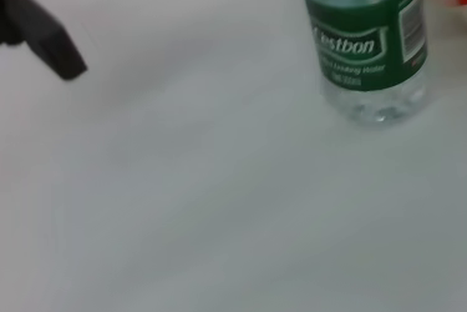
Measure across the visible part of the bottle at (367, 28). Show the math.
Actual size: about 5.6 cm
Endpoints: (312, 32), (423, 24)
Apparent size = sqrt((423 - 312)^2 + (32 - 24)^2) = 111 px
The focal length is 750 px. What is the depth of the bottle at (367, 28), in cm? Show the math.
Distance from the camera = focal length * actual size / apparent size = 750 * 5.6 / 111 = 37.8 cm
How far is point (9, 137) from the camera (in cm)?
46.2
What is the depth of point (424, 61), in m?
0.401
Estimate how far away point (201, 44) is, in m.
0.487
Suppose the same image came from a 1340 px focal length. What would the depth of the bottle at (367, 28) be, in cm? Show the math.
Distance from the camera = focal length * actual size / apparent size = 1340 * 5.6 / 111 = 67.6 cm
